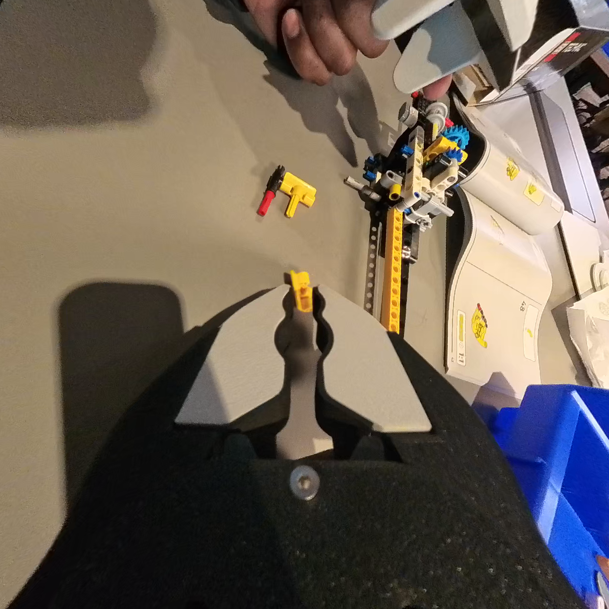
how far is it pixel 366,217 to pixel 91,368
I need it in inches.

7.7 inches.

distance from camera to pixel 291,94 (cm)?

20.0 centimetres.

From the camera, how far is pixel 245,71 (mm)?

185 millimetres.

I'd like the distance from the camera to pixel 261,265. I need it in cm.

15.5 centimetres.

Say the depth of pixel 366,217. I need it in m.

0.203 metres.

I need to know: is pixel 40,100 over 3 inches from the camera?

Yes.

